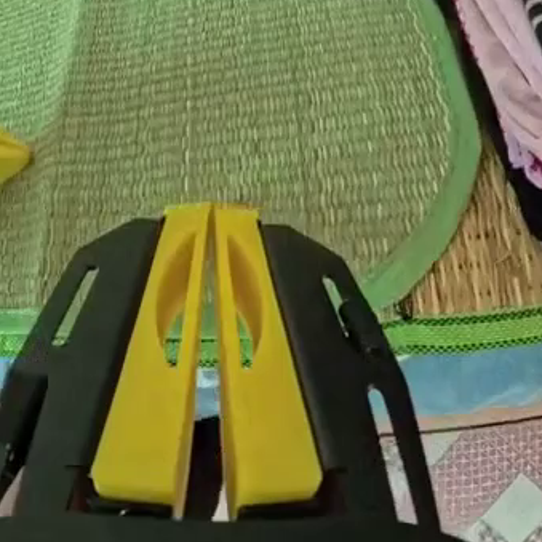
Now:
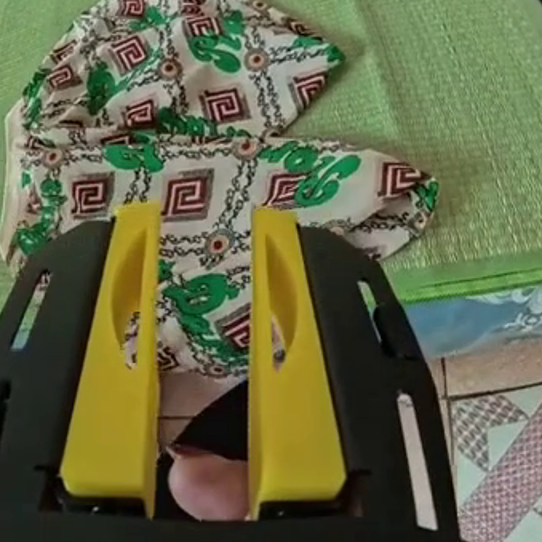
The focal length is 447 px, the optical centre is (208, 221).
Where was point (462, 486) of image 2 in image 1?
hidden
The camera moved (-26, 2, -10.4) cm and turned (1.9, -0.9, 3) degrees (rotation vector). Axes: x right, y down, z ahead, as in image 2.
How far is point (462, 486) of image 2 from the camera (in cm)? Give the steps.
In image 1: hidden, so can't triangulate
Estimated depth ≈ 72.5 cm
